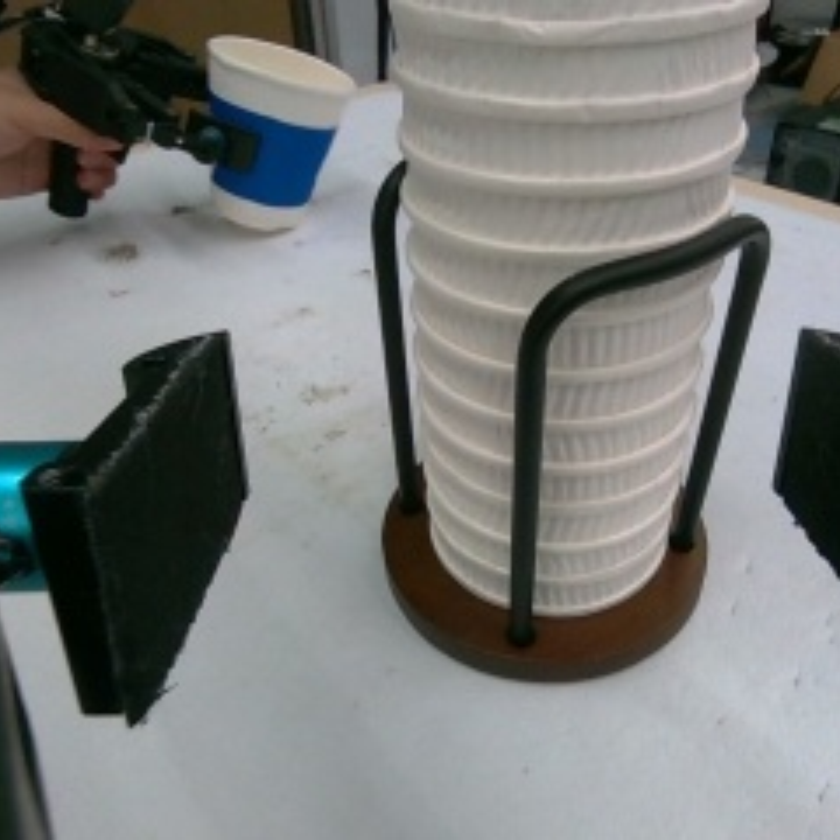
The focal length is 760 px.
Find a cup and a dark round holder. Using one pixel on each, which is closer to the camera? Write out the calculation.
Cup: pixel (278, 92), depth ≈ 42.3 cm
Dark round holder: pixel (572, 649), depth ≈ 21.6 cm
Comparison: 21.6 < 42.3
Closer: dark round holder
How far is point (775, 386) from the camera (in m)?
0.330
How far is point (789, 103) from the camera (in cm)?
286.9
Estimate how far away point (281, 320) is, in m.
0.389
